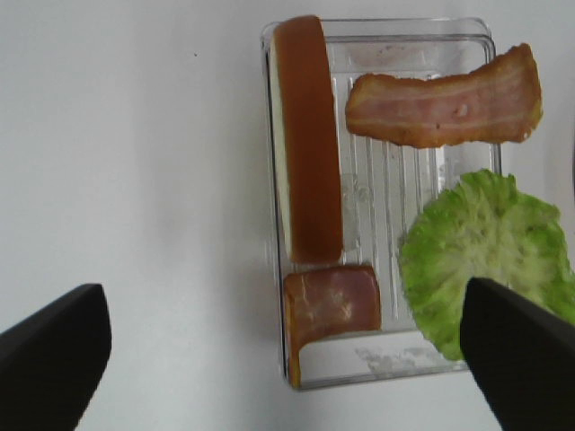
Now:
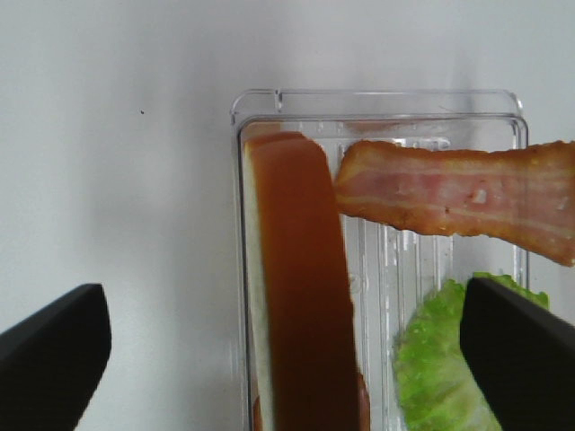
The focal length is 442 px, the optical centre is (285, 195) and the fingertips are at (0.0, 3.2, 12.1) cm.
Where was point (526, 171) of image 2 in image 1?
[494, 80]
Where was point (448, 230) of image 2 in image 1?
[439, 142]
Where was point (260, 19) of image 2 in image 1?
out of view
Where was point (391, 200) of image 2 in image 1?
[392, 121]
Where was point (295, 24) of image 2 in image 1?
out of view
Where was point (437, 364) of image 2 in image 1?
[435, 258]
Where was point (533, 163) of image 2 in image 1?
[498, 71]
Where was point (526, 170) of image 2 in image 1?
[494, 78]
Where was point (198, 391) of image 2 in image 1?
[240, 275]
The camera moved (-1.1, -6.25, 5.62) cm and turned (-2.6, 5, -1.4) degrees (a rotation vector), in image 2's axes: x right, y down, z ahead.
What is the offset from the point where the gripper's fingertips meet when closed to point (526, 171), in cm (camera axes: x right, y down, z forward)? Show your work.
Match in image 1: (494, 80)
Lens distortion: small
Corrected for the turn = (494, 80) rotated by (2.6, -5, 1.4) degrees = (454, 68)
Disparity in y = 68 − 171 = -103 px
Pixels from centre = 68 − 195 = -127 px
Depth = (focal length × move down − pixels from centre × move ahead) / disparity = (442 × (-6.25) − (-127) × 5.62) / (-103) = (-2762.5 − (-713.74)) / (-103) = -2048.76 / (-103) = 19.9 cm
Right of the camera ≈ 10.7 cm
Down from the camera ≈ -1.0 cm
From the fingertips = (right, down, depth) − fingertips = (10.7, -1.0, 19.9) − (0.0, 3.2, 12.1) = (10.7, -4.2, 7.8) cm
Between the fingers? no
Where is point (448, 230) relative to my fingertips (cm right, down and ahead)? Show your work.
Match in image 1: (439, 142)
Lens distortion: small
Corrected for the turn = (439, 142) rotated by (2.6, -5, 1.4) degrees = (399, 126)
Disparity in y = 126 − 230 = -104 px
Pixels from centre = 126 − 195 = -69 px
Depth = (focal length × move down − pixels from centre × move ahead) / disparity = (442 × (-6.25) − (-69) × 5.62) / (-104) = (-2762.5 − (-387.78)) / (-104) = -2374.72 / (-104) = 22.8 cm
Right of the camera = (x − centre x) × depth / focal length = (448 − 285) × 22.8 / 442 = 8.4 cm
Down from the camera = (y − centre y) × depth / focal length = (230 − 195) × 22.8 / 442 = 1.8 cm
From the fingertips = (right, down, depth) − fingertips = (8.4, 1.8, 22.8) − (0.0, 3.2, 12.1) = (8.4, -1.4, 10.7) cm
Between the fingers? no
